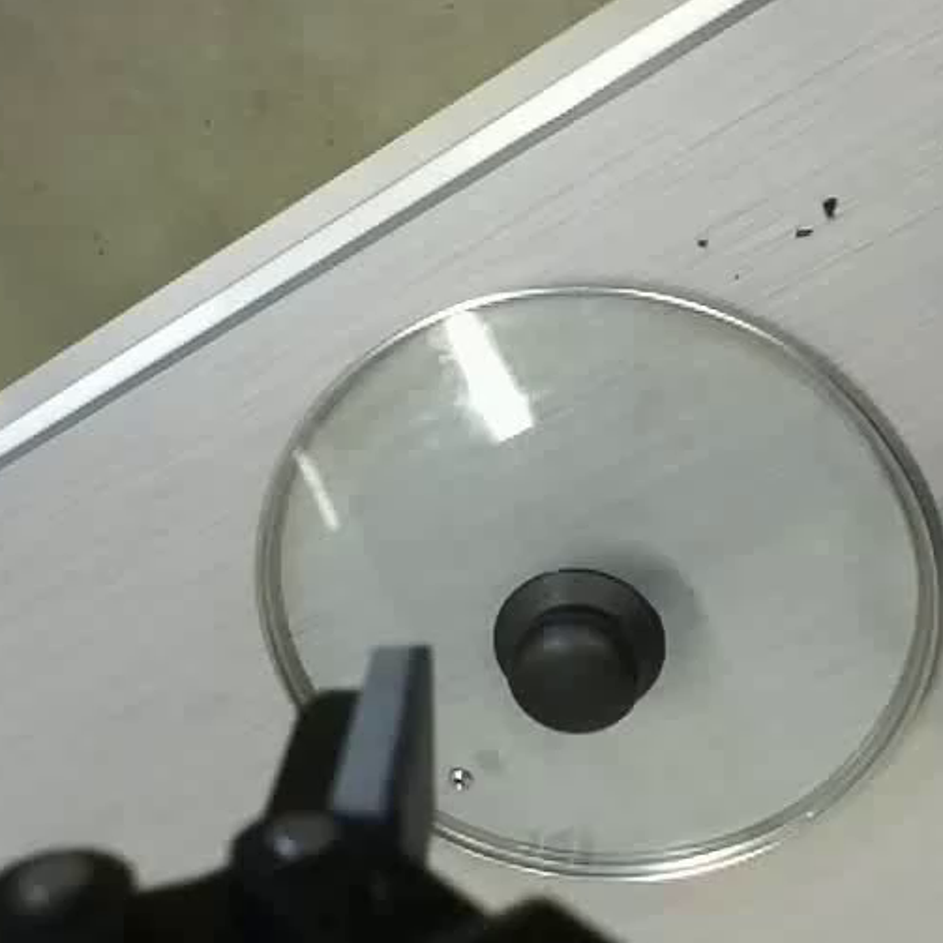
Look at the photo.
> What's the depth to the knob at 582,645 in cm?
45
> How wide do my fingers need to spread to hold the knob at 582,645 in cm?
6
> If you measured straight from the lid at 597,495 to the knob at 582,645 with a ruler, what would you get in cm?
6
